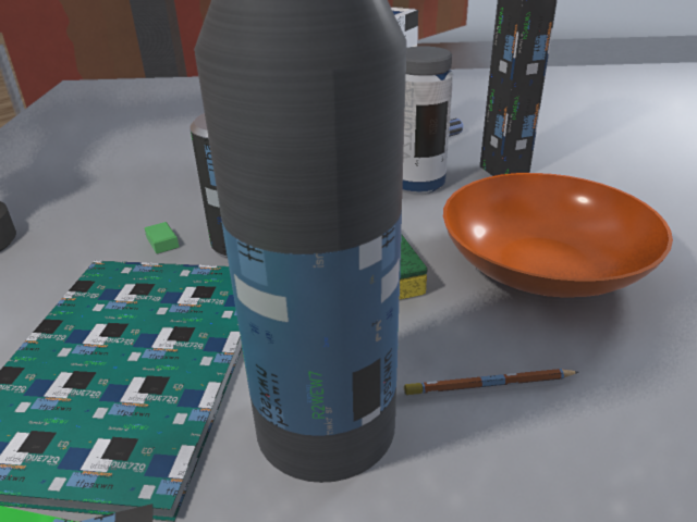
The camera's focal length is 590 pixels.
What's the as-the-crow-flies distance from the block at x=161, y=237 to the bowl at x=555, y=233 (cm)? Answer: 36.8 cm
What's the as-the-crow-flies distance from pixel x=340, y=21 to the jar at x=426, y=119 (cm)? Answer: 38.6 cm
What's the as-the-crow-flies distance from the pencil at x=487, y=381 to pixel x=267, y=162 (cm)? Answer: 23.6 cm
What's the as-the-crow-flies distance from pixel x=520, y=209 to pixel x=47, y=408 (cm)? Answer: 43.0 cm
What's the as-the-crow-flies distance from pixel x=392, y=95 to pixel x=203, y=136 (cm)? Answer: 27.5 cm
